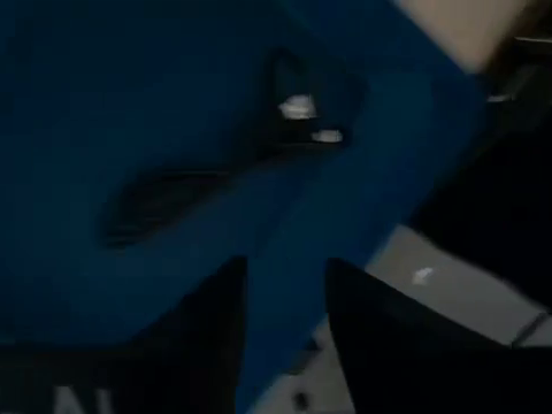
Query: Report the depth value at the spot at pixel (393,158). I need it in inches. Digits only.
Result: 7.5
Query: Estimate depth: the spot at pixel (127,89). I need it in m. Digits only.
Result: 0.174
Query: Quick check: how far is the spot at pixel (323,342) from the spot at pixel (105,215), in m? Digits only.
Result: 0.184
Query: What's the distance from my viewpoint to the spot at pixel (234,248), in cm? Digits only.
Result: 23.0
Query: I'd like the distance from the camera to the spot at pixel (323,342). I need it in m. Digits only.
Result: 0.284
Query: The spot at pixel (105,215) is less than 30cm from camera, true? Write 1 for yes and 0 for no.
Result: 1
